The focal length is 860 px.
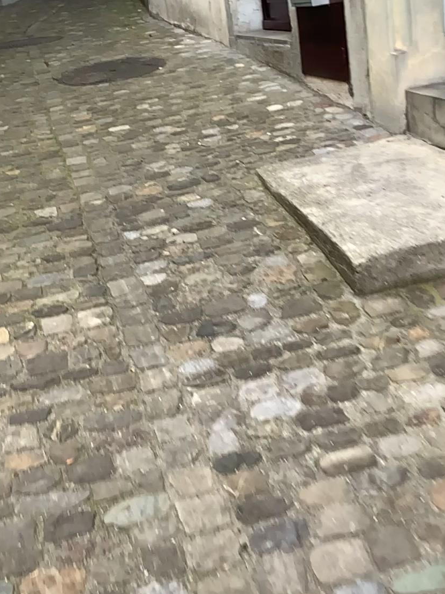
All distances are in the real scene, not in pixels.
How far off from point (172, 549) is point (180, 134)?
8.39 feet

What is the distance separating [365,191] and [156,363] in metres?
1.03

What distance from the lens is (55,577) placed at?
1641mm

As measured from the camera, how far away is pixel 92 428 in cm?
202

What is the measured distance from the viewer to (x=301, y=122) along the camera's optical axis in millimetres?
3811

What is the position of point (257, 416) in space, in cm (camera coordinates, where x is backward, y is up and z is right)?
(-200, -27, 8)

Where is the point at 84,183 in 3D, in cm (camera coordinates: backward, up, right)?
(-349, 47, -57)

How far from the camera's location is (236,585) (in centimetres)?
159

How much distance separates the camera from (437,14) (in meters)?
3.36

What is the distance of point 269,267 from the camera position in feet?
8.50

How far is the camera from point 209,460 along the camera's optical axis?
1.89 meters

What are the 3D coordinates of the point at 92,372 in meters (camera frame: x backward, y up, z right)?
(-2.22, -0.19, -0.33)

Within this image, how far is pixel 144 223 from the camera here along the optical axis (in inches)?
118

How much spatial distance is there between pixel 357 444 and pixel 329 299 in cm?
60

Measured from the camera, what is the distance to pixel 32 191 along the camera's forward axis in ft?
11.4
